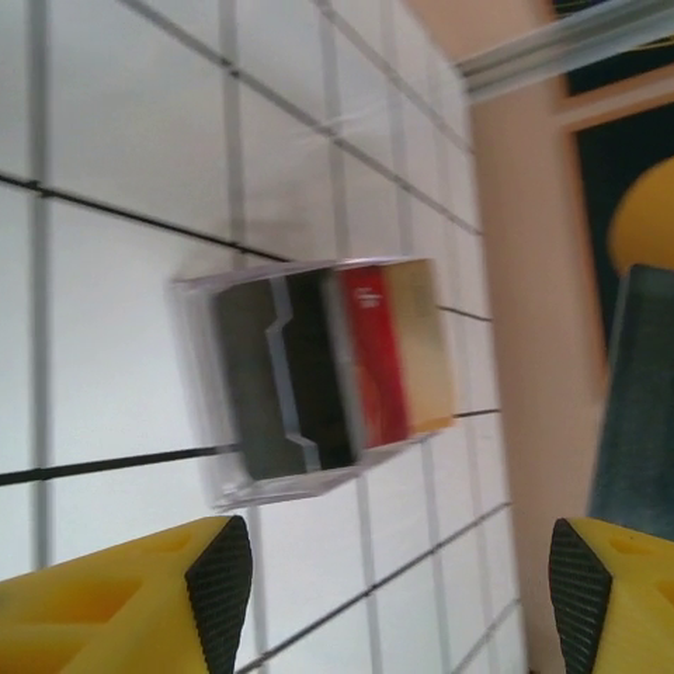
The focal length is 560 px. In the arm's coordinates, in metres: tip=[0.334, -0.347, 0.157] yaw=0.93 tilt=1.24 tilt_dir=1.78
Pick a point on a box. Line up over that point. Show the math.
Box: at (318, 372)
Where the gripper would land: left of the picture
Gap right in the picture ≈ 0.106 m
Gap up in the picture ≈ 0.068 m
Picture right, in the arm's axes = (cos(yaw), sin(yaw)) = (cos(0.93), sin(0.93)) = (0.598, 0.802)
Picture up, in the arm's axes = (-sin(yaw), cos(yaw)) = (-0.802, 0.598)
Move = gap right × picture right + gap up × picture up = 0.106 × (0.598, 0.802) + 0.068 × (-0.802, 0.598) = (0.009, 0.126) m
Target = tip + move = (0.334, -0.347) + (0.009, 0.126) = (0.343, -0.221) m
Length of the move = √(0.009² + 0.126²) = 0.126 m
Lined up before the move (within 0.02 m)? 0.126 ≥ 0.02, so no
